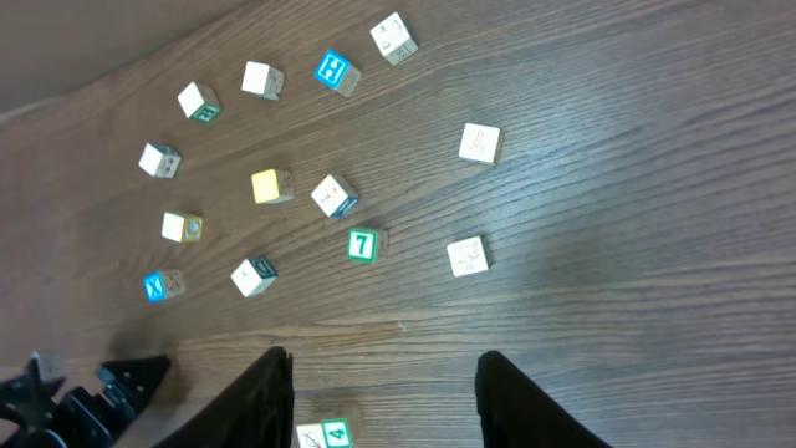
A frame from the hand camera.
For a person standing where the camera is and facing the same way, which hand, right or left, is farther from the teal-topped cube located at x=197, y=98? Right.
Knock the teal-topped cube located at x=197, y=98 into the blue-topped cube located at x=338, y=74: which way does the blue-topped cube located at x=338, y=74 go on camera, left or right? Right.
